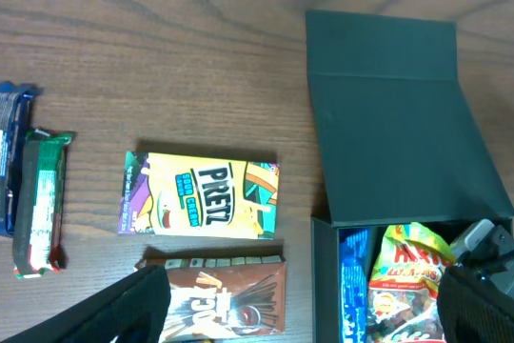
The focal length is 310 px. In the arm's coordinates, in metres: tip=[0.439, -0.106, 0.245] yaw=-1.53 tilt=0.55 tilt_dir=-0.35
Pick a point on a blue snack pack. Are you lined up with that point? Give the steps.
Blue snack pack: at (14, 96)
Where the gripper would land: (249, 215)
Offset right in the image ≈ -0.215 m
Offset up in the image ≈ 0.110 m
Image right, in the arm's axes = (cos(yaw), sin(yaw)) = (cos(-1.53), sin(-1.53)) = (0.041, -0.999)
Image up, in the arm's axes = (-sin(yaw), cos(yaw)) = (0.999, 0.041)
Move = offset right · image right + offset up · image up = -0.215 · (0.041, -0.999) + 0.110 · (0.999, 0.041) = (0.101, 0.219) m
Goal = tip + move = (0.439, -0.106) + (0.101, 0.219) = (0.540, 0.113) m
Length of the move = √(0.101² + 0.219²) = 0.241 m
Lined up (within 0.02 m)? 0.241 ≥ 0.02, so no
